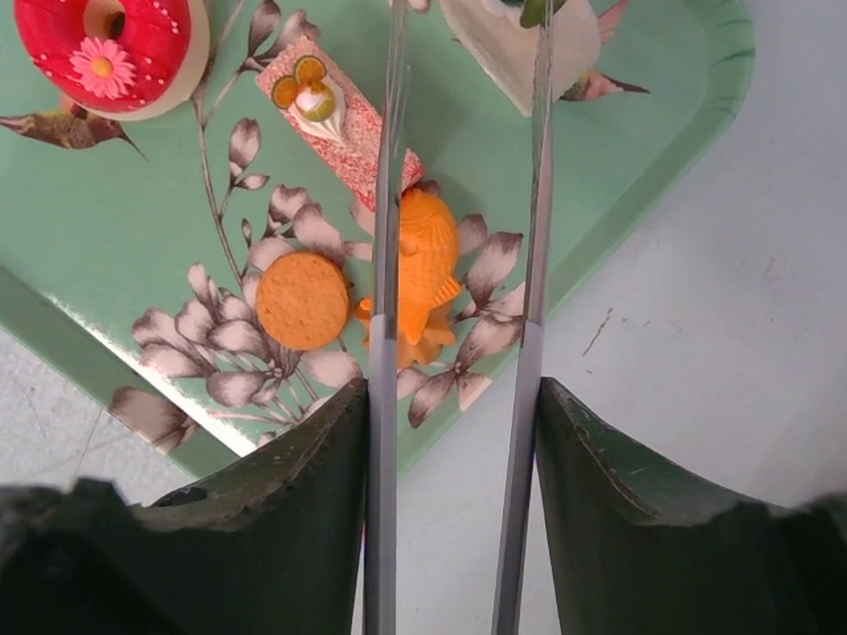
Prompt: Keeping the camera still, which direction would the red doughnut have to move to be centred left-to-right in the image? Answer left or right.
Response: Right.

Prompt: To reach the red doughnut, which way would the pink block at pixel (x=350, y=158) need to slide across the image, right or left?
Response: Left.

